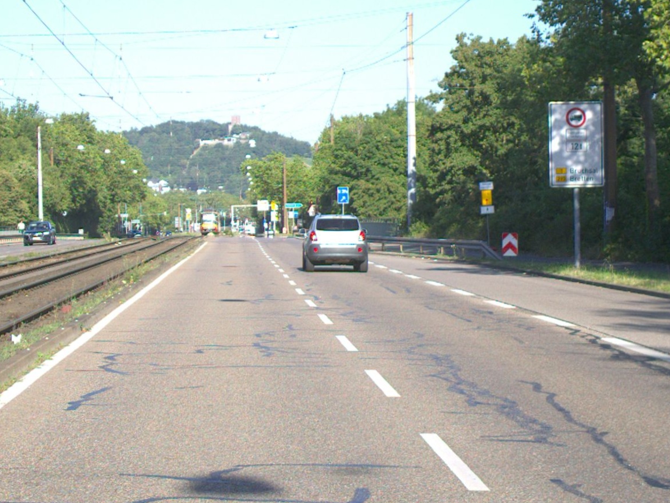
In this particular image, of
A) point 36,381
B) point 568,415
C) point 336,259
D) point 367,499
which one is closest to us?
point 367,499

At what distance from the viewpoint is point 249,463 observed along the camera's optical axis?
12600 mm

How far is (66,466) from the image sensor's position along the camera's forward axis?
12.4 metres

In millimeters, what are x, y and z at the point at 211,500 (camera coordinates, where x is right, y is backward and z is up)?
(-684, -10921, -1362)

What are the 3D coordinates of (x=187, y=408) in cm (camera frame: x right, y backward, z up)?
(-121, -1630, -128)

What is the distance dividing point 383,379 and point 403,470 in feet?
23.7

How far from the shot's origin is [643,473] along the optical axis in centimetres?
1229

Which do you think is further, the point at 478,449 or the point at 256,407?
the point at 256,407

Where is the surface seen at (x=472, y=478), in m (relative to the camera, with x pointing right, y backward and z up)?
(0.83, -11.95, -1.35)

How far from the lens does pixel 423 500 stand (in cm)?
1096

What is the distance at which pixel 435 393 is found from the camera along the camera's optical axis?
17.9 meters

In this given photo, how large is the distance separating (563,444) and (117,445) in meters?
3.11

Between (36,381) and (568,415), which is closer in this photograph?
(568,415)

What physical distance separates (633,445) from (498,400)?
3452 millimetres

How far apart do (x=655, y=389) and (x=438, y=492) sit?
7.76 m

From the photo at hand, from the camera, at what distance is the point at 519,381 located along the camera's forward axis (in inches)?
760

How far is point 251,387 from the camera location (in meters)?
18.4

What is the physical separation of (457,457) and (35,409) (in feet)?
14.2

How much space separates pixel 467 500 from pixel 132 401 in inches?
247

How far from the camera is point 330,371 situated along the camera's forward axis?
20482 millimetres

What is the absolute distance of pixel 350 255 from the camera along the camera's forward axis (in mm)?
57283

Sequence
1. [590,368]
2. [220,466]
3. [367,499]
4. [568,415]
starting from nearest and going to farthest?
[367,499]
[220,466]
[568,415]
[590,368]

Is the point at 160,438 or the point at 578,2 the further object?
the point at 578,2
